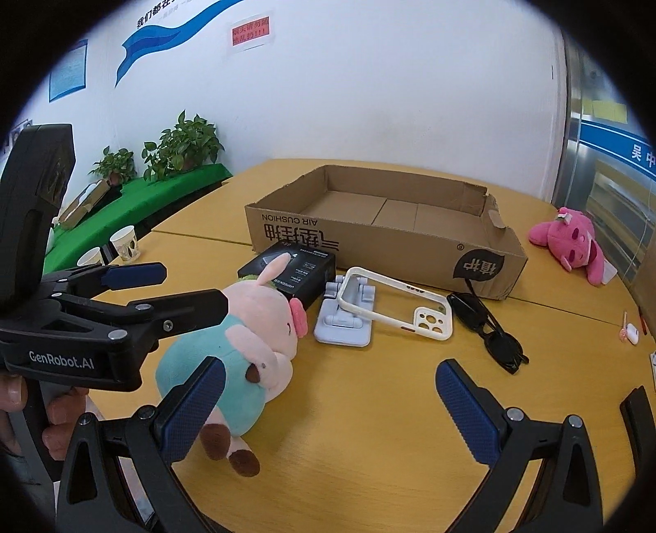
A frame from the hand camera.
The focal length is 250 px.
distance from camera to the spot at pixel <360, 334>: 270 millimetres.
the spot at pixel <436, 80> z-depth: 694 millimetres.
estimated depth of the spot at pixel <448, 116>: 770 millimetres.
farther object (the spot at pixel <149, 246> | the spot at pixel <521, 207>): The spot at pixel <521, 207>.
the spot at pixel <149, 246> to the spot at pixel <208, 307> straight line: 524 millimetres.
